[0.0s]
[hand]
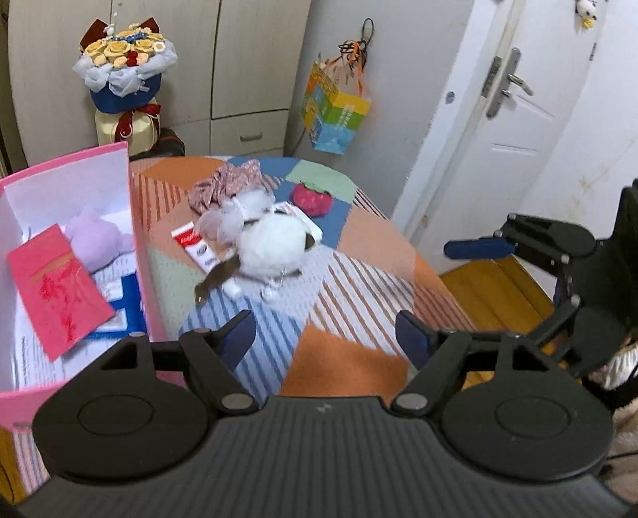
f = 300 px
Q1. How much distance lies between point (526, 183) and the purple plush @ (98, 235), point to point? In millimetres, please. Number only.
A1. 1514

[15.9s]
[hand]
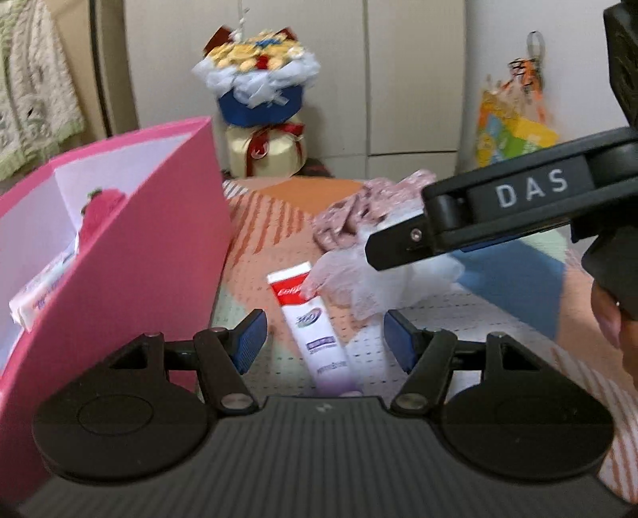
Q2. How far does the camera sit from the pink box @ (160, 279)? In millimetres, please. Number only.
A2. 124

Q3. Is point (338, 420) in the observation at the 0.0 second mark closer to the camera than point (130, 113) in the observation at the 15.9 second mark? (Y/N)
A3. Y

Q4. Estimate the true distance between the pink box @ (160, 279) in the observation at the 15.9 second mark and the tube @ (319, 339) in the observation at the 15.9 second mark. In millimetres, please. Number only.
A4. 92

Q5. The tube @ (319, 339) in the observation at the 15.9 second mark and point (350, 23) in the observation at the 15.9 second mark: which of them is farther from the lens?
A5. point (350, 23) in the observation at the 15.9 second mark

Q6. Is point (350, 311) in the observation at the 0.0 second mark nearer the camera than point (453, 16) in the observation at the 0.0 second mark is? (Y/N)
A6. Y

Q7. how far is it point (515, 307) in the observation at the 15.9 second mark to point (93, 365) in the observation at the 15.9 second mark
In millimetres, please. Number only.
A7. 249

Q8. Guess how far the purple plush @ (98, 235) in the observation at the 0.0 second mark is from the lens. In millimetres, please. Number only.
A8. 276

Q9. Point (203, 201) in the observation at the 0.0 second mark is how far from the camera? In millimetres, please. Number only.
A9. 377

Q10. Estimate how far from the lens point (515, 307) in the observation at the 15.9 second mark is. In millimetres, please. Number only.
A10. 187

